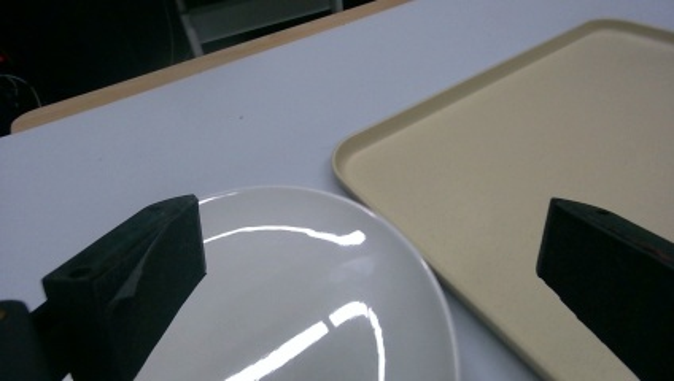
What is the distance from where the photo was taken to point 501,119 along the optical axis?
281 millimetres

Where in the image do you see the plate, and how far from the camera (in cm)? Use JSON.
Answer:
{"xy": [302, 302], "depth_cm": 18.2}

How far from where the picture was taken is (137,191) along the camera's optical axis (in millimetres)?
255

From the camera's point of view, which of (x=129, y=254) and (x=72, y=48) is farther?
(x=72, y=48)

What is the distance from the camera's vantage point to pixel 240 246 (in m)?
0.210

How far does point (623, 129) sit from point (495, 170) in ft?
0.385

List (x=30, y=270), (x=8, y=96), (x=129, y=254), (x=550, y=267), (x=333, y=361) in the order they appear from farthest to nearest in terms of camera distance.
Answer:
(x=8, y=96) > (x=30, y=270) > (x=333, y=361) > (x=550, y=267) > (x=129, y=254)

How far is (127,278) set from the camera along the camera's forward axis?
61 mm

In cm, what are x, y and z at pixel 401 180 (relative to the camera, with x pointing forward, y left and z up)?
(23.9, -4.4, 0.7)

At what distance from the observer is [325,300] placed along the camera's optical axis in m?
0.182

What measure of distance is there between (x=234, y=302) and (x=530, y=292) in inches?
6.07

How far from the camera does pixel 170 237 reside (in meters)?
0.075

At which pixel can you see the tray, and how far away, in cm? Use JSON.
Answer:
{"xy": [517, 159], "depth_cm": 24.7}

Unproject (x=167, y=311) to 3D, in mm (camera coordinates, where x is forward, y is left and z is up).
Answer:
(73, 36, -26)

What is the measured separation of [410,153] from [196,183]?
161mm

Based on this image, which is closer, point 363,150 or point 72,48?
point 363,150

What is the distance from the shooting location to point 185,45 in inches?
58.69

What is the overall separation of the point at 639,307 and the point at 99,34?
171.5cm

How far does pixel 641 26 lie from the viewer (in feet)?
1.174
